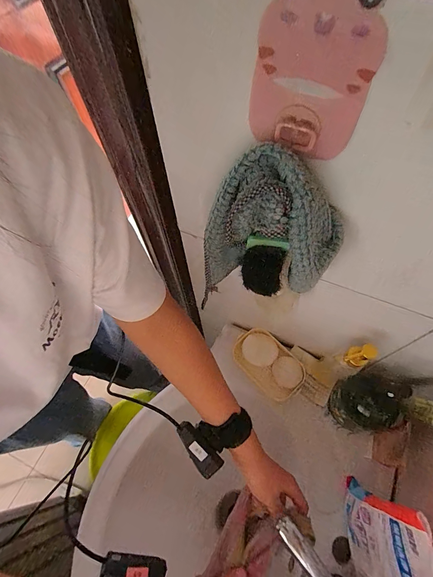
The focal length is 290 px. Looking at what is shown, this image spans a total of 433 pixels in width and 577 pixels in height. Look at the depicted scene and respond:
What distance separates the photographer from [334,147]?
215 millimetres

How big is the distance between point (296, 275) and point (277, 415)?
1.144ft

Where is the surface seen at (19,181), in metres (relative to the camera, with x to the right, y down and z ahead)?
(-0.113, -0.062, 0.169)

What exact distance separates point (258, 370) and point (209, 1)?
1.606 ft

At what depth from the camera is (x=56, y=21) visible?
0.23m

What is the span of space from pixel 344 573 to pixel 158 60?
2.083ft

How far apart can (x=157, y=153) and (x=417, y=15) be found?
0.22 m

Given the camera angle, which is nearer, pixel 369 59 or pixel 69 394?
pixel 369 59

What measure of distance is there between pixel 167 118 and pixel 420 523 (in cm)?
43.0

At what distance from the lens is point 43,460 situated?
3.751 ft

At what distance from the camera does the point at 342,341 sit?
0.46 metres

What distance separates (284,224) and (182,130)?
129 millimetres

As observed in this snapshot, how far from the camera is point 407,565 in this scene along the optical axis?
0.944ft

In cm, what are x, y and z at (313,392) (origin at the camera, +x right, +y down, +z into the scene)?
(17.2, 18.4, 52.1)

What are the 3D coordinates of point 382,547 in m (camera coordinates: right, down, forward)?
(0.186, 0.291, 0.331)

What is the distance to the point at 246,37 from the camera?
0.18 m

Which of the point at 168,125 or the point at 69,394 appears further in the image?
the point at 69,394

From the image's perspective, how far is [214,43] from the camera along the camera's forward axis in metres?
0.19

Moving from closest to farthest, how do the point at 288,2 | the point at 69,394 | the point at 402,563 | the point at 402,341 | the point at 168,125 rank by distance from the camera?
the point at 288,2 < the point at 168,125 < the point at 402,563 < the point at 402,341 < the point at 69,394

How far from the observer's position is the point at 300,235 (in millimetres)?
230

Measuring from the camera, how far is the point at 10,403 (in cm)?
25.3

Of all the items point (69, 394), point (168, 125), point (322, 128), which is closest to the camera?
point (322, 128)

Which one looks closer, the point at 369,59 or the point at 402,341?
the point at 369,59
